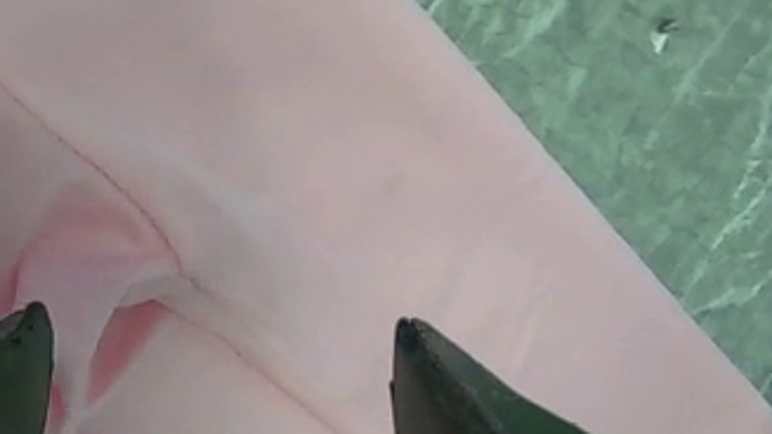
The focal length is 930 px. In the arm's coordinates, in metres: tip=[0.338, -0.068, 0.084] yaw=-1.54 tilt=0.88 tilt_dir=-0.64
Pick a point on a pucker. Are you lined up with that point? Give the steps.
Pucker: pixel (95, 279)
Going straight down, the gripper lands at: (54, 251)
Error right in the image ≈ 0.009 m
Error up in the image ≈ -0.007 m
Image right, in the arm's axes = (cos(yaw), sin(yaw)) = (cos(-1.54), sin(-1.54)) = (0.031, -1.000)
Image up, in the arm's axes = (-sin(yaw), cos(yaw)) = (1.000, 0.031)
Move = error right · image right + error up · image up = 0.009 · (0.031, -1.000) + (-0.007) · (1.000, 0.031) = (-0.007, -0.009) m
Goal = tip + move = (0.338, -0.068) + (-0.007, -0.009) = (0.331, -0.077) m
Distance to move = √((-0.007)² + (-0.009)²) = 0.011 m
Lined up (within 0.02 m)? 0.011 < 0.02, so yes
